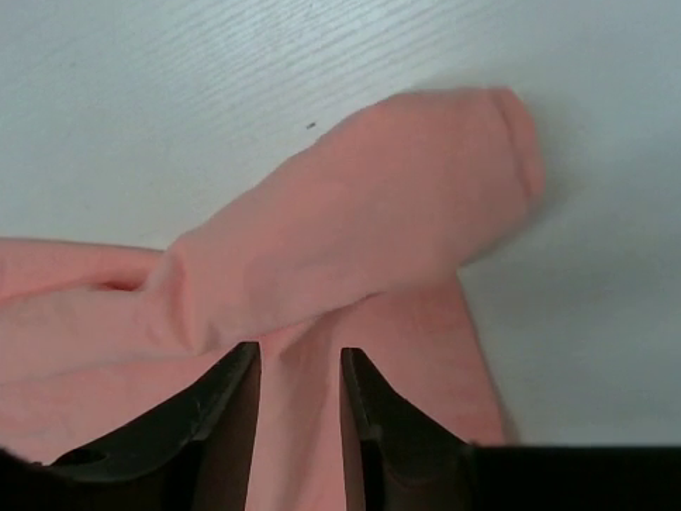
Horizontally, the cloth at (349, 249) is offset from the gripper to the right.
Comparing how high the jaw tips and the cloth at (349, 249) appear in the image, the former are lower.
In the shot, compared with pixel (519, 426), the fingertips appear higher.
